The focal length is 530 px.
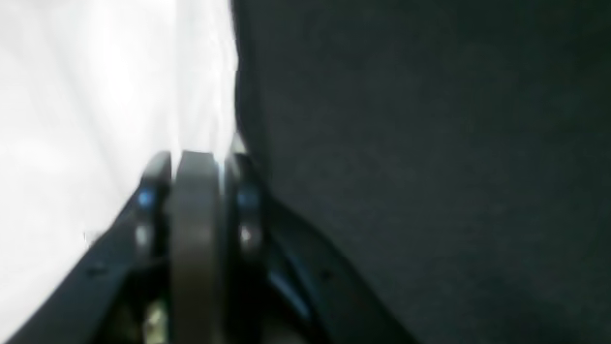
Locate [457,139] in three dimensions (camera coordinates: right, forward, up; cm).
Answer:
(4.7, 18.3, 1.0)

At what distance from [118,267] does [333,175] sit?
106mm

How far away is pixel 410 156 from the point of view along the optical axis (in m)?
0.181

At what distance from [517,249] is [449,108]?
49 mm

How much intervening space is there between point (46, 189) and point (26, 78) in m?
0.040

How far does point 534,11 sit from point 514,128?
0.038m

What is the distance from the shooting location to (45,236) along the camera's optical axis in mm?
166

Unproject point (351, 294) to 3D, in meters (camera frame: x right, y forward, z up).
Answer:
(0.007, 0.080, -0.018)

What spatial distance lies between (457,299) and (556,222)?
0.039 meters

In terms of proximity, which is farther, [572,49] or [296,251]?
[572,49]

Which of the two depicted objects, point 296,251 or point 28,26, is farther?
point 28,26

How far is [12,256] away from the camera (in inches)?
6.46

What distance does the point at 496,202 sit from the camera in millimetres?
180

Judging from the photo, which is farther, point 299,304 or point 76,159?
point 76,159

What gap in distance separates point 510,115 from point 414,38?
0.128 feet

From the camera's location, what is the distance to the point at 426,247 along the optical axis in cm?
17.6

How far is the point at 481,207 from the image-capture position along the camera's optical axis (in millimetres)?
179

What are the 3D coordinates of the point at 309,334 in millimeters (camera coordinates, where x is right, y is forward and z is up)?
(0, 74, -23)

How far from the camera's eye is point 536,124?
0.609 feet

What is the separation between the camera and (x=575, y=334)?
17.5 cm

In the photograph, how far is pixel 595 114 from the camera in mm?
188
